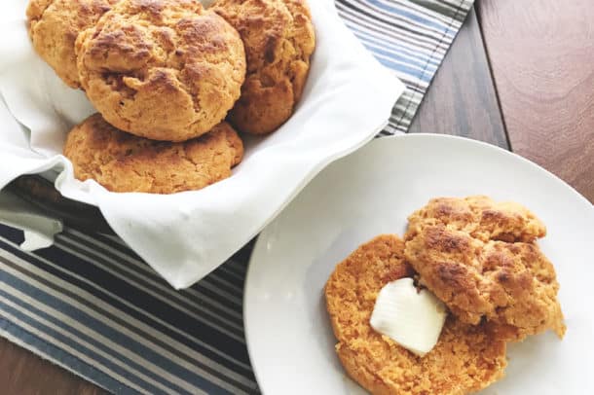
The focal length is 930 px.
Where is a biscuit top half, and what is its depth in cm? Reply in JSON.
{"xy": [485, 265], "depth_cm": 38.6}
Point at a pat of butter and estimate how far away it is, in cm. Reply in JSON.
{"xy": [409, 316], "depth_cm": 38.0}
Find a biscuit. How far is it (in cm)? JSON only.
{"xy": [150, 159], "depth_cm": 37.1}
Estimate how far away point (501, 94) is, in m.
0.477
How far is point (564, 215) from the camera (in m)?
0.423
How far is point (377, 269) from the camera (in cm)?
39.6
